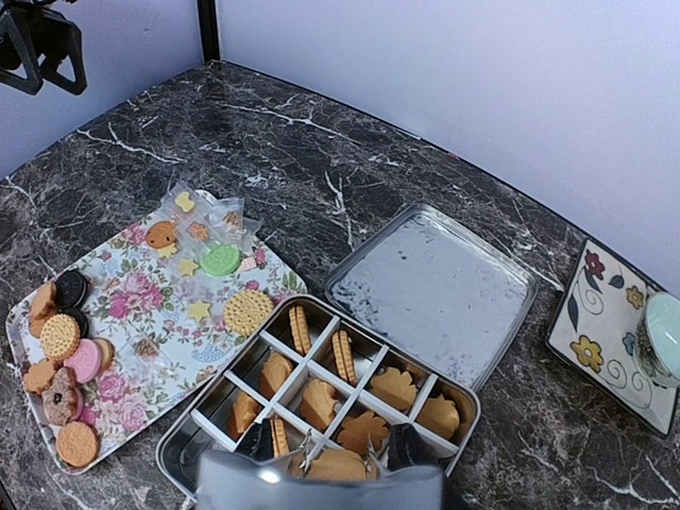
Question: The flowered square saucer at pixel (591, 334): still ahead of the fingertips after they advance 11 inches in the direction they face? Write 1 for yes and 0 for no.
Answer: 0

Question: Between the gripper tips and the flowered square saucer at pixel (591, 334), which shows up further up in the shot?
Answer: The flowered square saucer at pixel (591, 334) is further up in the shot.

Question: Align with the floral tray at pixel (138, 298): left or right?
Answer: I'd say left.

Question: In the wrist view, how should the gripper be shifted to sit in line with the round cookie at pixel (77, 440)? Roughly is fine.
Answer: Move 9 inches left and 6 inches down to align with the round cookie at pixel (77, 440).

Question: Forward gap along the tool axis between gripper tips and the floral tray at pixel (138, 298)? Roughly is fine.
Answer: Roughly 9 inches ahead of the tips.

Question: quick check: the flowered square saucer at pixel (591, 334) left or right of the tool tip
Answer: Should be right.

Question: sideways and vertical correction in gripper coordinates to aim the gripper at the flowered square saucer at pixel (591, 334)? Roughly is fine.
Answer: Aligning the claw with the flowered square saucer at pixel (591, 334) in gripper coordinates takes 12 inches right and 5 inches down.

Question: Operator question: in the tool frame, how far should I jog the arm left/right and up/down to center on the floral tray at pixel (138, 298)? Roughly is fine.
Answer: The sideways and vertical offset from the gripper's axis to the floral tray at pixel (138, 298) is 8 inches left and 4 inches down.

